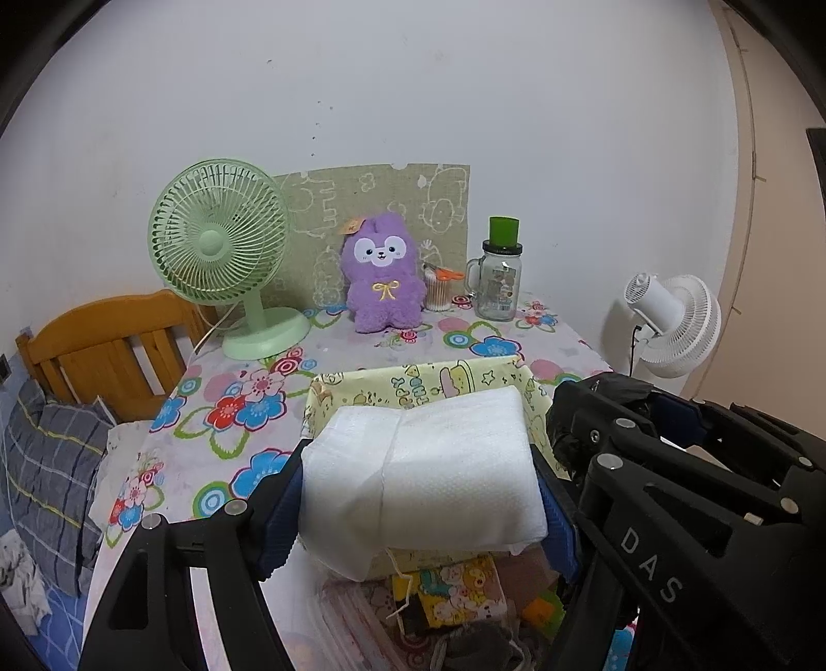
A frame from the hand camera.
- When shrinking the frame from the right edge only, which survives the crop longest, the green desk fan or the green lid?
- The green desk fan.
- Were the two exactly the same model, which would appear bigger in this gripper's view, the purple plush toy or the green desk fan?
- The green desk fan.
- In a re-render with exponential distance fog, which would show weaker contrast, the green desk fan or the green lid?
- The green lid.
- If the arm must stay on the far side of the purple plush toy from the green desk fan, which side of the purple plush toy should it be on, left or right?
- Right.
